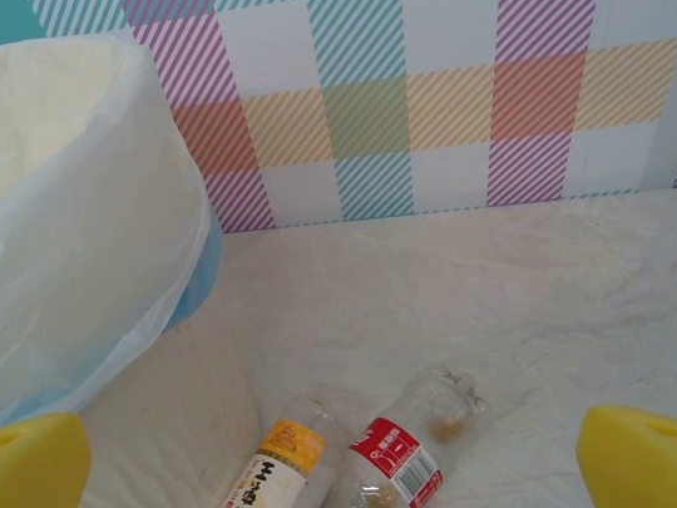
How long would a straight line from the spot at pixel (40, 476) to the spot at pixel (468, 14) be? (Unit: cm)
49 cm.
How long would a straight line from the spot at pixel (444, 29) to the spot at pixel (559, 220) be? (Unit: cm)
24 cm.
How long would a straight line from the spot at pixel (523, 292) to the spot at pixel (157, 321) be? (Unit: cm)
38 cm.
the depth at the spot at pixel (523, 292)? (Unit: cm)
48 cm.
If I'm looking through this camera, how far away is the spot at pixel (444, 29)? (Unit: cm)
47 cm.
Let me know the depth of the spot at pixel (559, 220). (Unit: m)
0.55 m.
